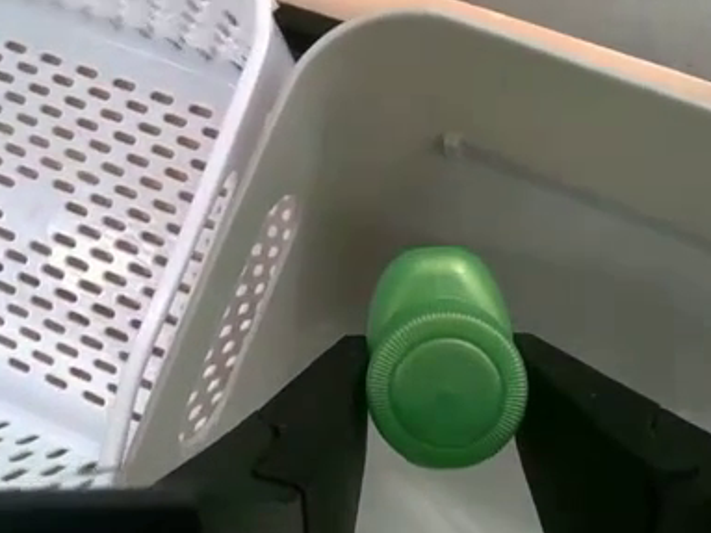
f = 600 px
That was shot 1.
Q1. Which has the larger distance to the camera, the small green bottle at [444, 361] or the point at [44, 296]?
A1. point at [44, 296]

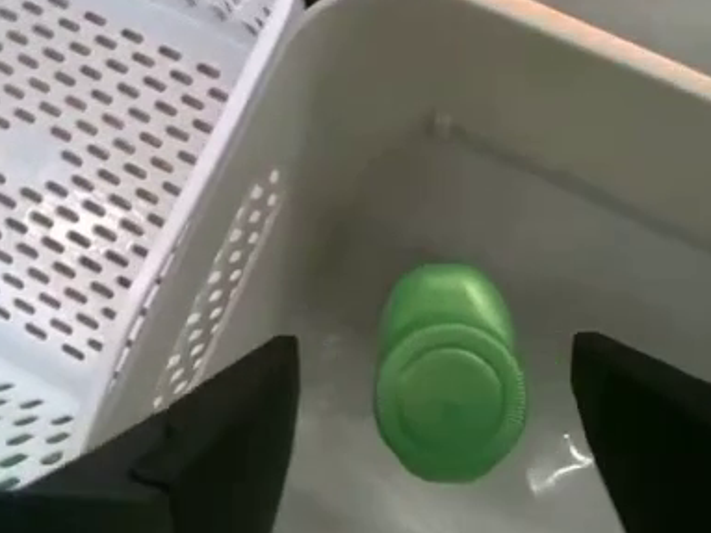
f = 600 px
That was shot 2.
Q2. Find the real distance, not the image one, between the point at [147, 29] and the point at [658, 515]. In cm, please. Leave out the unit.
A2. 18.8

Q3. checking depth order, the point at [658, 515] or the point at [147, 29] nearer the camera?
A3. point at [658, 515]

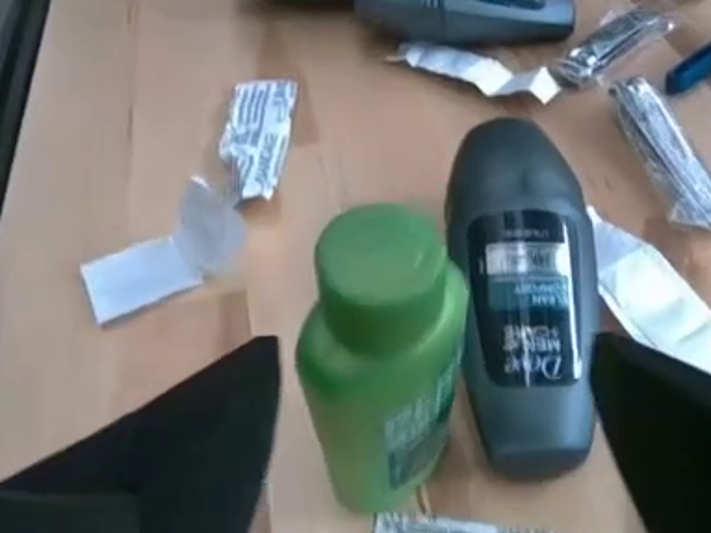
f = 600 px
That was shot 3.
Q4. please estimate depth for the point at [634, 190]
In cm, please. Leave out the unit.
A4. 23.2

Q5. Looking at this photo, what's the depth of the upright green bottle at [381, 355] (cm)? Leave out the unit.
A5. 10.5

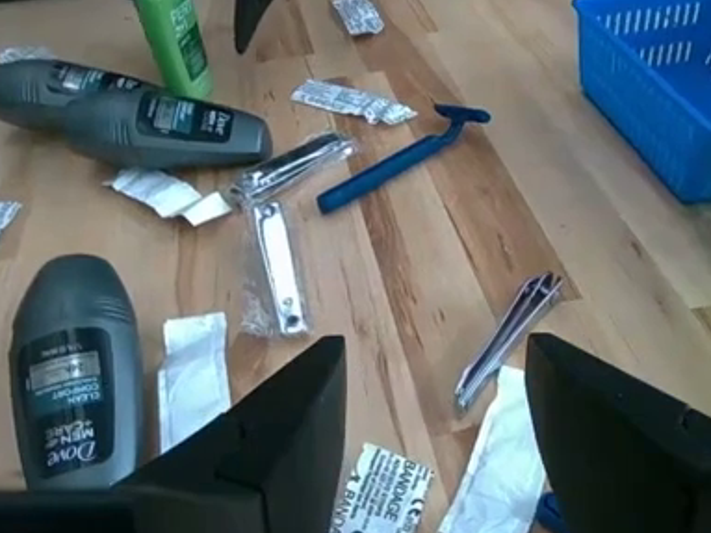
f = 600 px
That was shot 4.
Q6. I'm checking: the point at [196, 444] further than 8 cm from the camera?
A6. No.

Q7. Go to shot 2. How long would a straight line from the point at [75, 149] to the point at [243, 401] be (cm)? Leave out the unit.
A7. 15.1

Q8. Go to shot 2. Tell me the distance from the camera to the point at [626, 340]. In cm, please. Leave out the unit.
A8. 17.0

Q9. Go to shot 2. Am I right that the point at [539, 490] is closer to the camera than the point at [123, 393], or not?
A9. No.

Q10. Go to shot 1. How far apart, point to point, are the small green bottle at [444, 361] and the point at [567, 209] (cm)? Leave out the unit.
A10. 10.3

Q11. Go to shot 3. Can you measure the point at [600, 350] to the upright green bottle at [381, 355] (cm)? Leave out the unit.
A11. 3.7

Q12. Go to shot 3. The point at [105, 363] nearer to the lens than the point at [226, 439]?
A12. No.

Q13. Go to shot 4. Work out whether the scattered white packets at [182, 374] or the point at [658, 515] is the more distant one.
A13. scattered white packets at [182, 374]

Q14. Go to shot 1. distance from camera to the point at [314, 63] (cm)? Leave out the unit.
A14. 10.7

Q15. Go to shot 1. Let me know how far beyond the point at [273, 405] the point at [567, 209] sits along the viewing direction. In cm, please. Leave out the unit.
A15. 9.6

